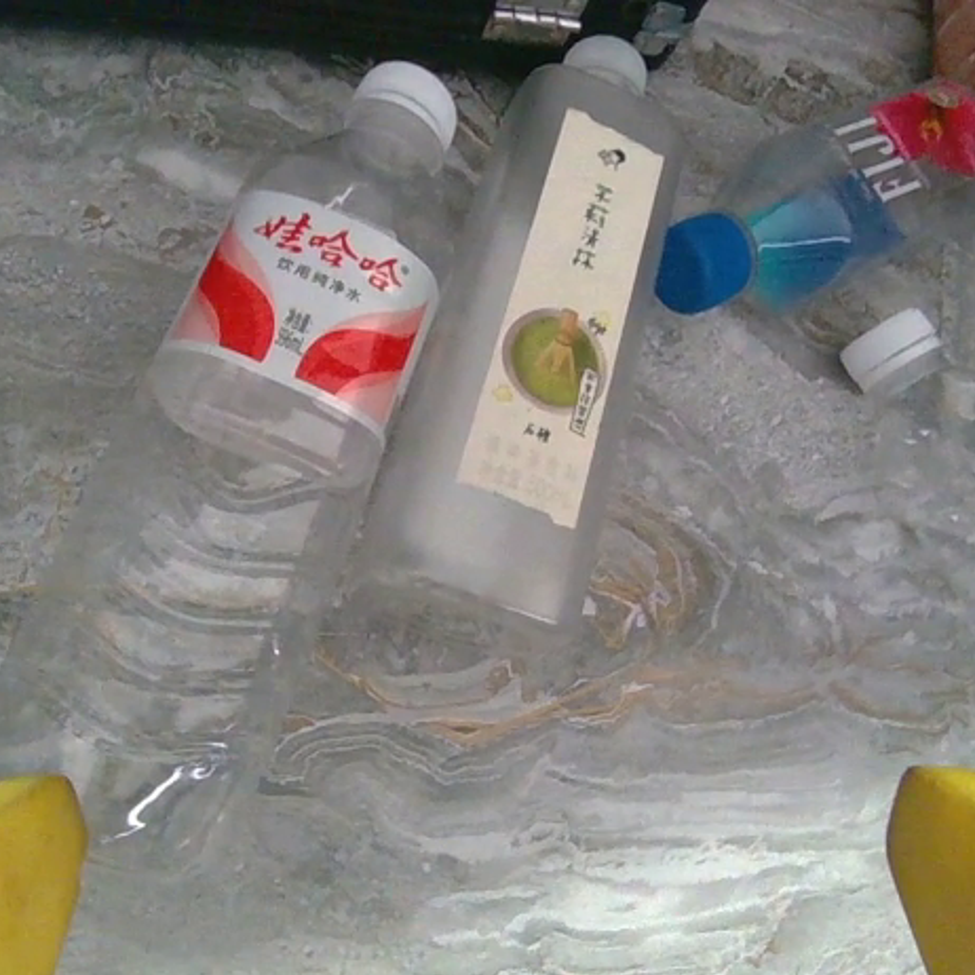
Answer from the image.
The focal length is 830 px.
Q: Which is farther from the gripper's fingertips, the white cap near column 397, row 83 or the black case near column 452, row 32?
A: The black case
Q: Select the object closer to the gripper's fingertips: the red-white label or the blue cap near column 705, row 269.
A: The red-white label
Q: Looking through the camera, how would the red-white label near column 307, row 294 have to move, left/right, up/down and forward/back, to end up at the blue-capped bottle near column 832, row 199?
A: 16.0 cm right / 5.2 cm up / 7.8 cm forward
